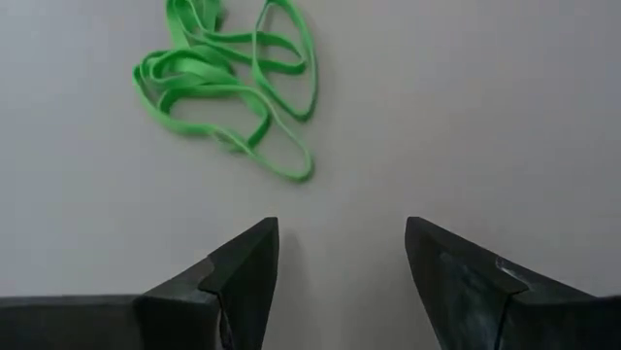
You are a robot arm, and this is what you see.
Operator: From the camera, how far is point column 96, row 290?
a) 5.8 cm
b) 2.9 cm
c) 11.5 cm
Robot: c)
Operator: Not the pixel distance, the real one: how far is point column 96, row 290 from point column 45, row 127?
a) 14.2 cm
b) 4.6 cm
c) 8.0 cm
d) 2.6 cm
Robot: c)
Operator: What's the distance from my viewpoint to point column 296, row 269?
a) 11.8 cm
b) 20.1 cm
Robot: a)
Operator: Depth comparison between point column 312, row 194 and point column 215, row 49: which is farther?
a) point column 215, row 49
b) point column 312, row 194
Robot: a)
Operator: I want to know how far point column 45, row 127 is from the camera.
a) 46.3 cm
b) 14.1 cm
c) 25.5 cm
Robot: b)
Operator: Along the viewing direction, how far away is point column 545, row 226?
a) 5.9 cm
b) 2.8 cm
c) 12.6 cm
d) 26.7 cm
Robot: c)
